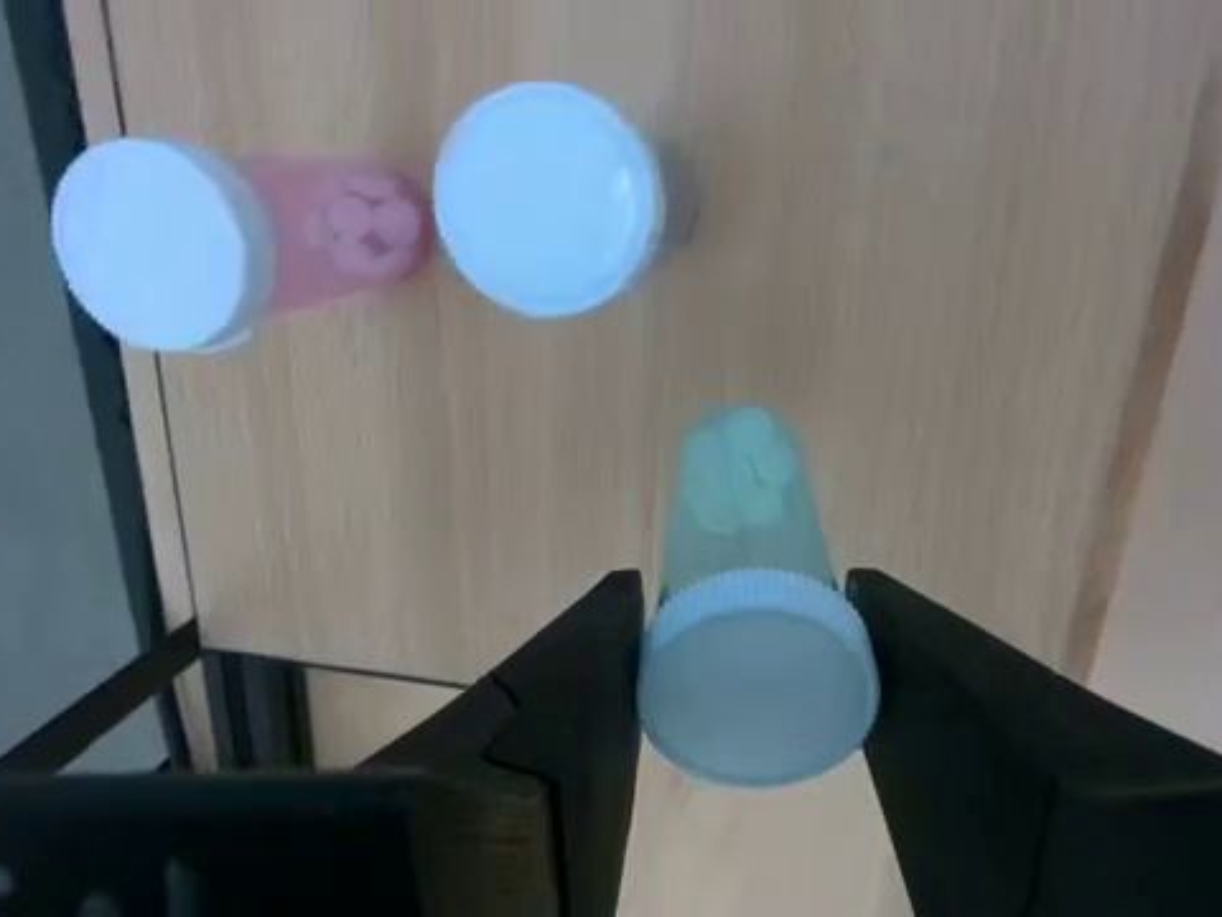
<question>Does the pink bottle at (210, 240) stretch wider than 0.04 metres? (yes/no)</question>
<answer>No.</answer>
<question>I'm curious how long the pink bottle at (210, 240) is.</question>
<answer>0.057 metres.</answer>
<question>What is the depth value of the small bottle at (757, 683)?</question>
<answer>0.084 metres.</answer>
<question>Please report the distance between the lens and the pink bottle at (210, 240).</question>
<answer>0.111 metres.</answer>
<question>From the pink bottle at (210, 240), how far is the small bottle at (757, 683)?</question>
<answer>0.093 metres.</answer>
